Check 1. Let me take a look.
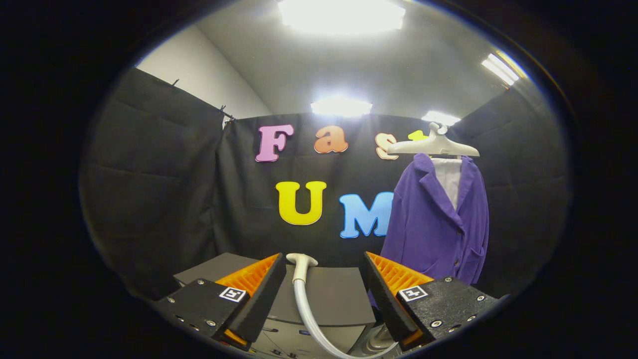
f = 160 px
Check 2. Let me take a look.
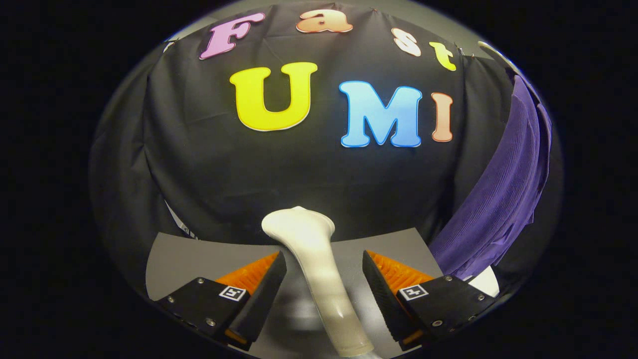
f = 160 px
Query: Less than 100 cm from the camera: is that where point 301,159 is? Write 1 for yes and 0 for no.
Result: 1
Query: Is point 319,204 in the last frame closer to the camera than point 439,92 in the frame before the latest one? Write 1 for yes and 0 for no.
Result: 1
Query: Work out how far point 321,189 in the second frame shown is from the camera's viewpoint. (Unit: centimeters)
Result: approx. 68.4 cm
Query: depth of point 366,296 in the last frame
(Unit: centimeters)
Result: approx. 16.6 cm
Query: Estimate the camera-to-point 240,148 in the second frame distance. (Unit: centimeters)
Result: approx. 52.0 cm
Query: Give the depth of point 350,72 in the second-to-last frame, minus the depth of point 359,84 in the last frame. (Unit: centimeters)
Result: 120.9 cm
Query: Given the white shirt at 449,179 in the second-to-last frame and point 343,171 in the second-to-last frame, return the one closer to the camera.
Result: the white shirt at 449,179 in the second-to-last frame
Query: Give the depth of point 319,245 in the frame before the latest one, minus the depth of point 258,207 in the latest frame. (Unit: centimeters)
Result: 25.0 cm
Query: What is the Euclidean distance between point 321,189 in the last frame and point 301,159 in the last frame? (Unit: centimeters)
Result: approx. 17.3 cm
